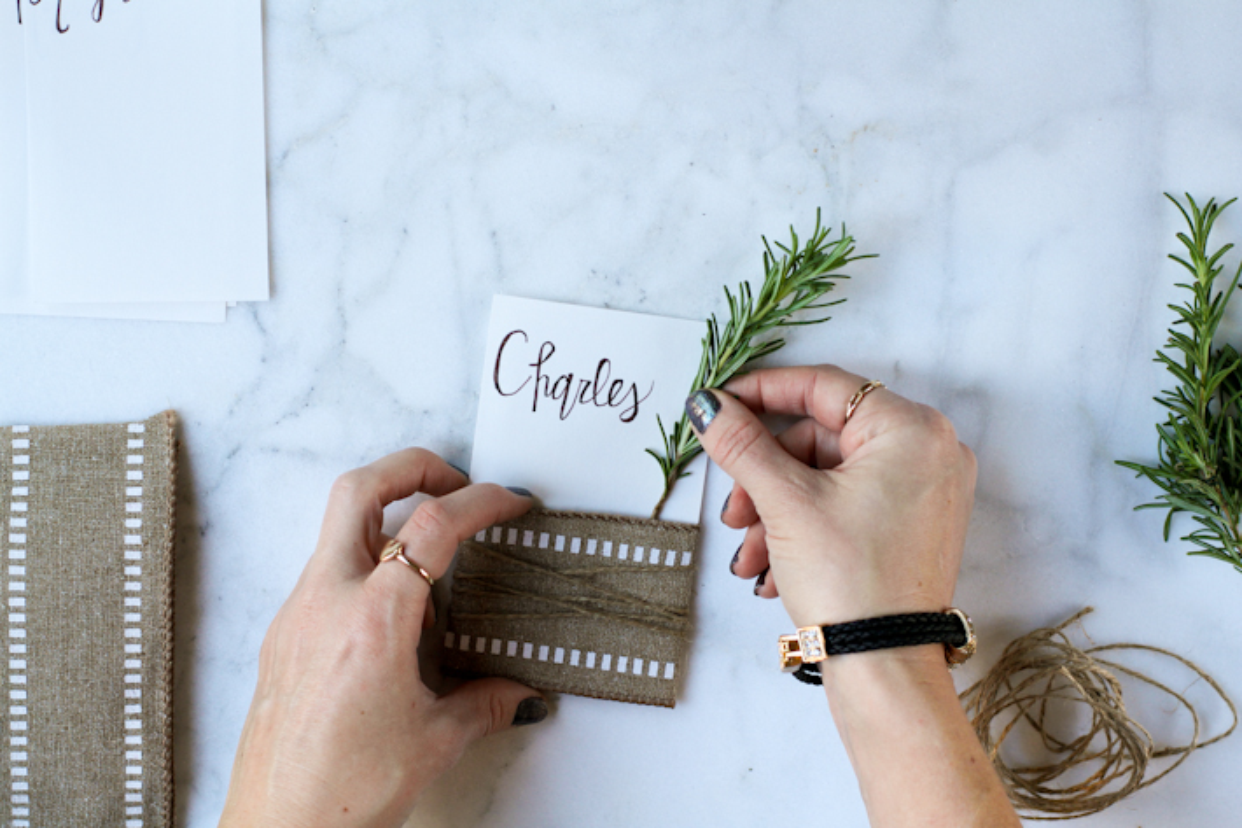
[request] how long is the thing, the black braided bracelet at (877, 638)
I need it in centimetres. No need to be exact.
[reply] 6 centimetres.
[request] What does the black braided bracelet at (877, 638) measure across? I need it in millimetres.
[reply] 9 millimetres.
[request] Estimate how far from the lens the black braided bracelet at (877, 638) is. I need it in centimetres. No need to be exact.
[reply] 28 centimetres.
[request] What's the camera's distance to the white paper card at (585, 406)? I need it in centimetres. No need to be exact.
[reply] 35 centimetres.
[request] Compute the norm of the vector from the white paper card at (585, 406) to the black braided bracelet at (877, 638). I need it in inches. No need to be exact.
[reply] 5 inches.
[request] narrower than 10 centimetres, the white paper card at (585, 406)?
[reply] Yep.
